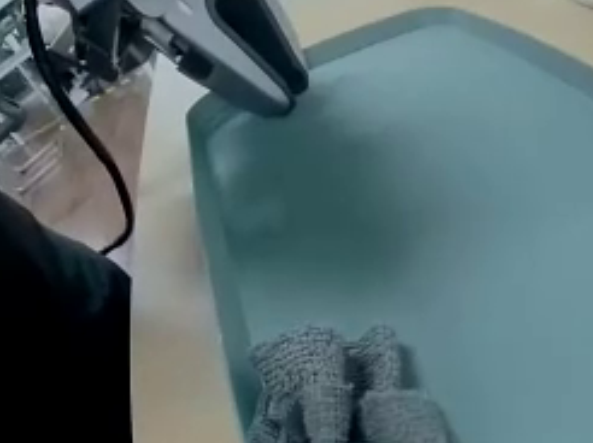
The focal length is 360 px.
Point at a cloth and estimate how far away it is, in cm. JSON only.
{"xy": [331, 393], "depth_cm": 10.2}
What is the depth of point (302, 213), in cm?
18.4
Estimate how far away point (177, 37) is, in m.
0.176
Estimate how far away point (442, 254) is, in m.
0.150
